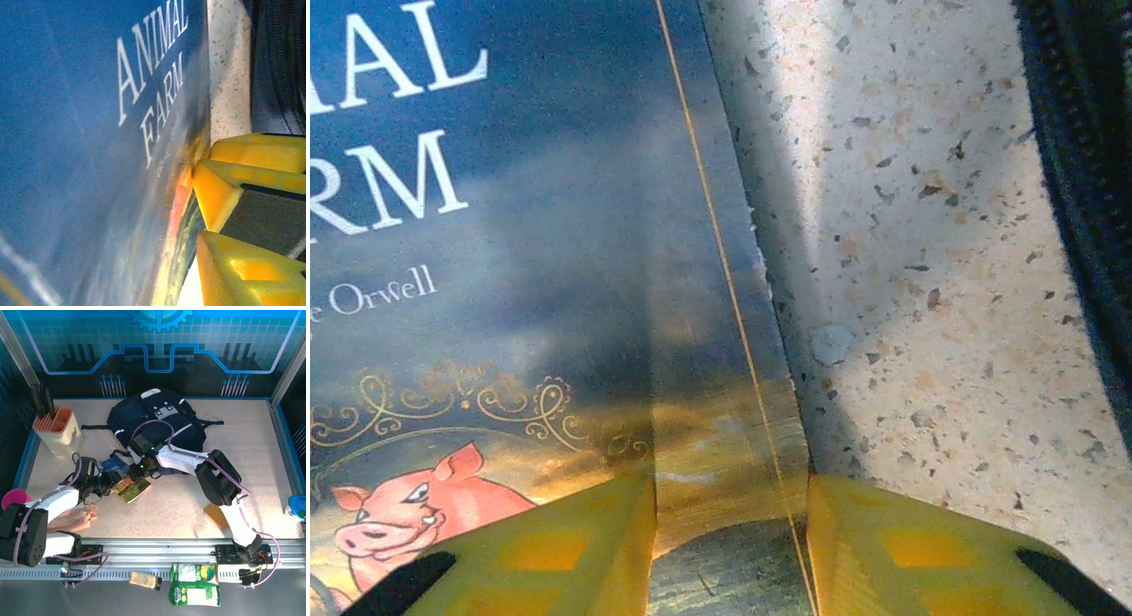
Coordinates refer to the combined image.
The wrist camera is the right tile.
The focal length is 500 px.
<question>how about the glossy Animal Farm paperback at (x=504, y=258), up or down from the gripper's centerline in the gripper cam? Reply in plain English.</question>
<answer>In my own camera frame, to point at the glossy Animal Farm paperback at (x=504, y=258) I have to go up.</answer>
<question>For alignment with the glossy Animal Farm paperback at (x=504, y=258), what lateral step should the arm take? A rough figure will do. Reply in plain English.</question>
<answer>The left/right displacement of the glossy Animal Farm paperback at (x=504, y=258) relative to the tool tip is 4 cm left.</answer>
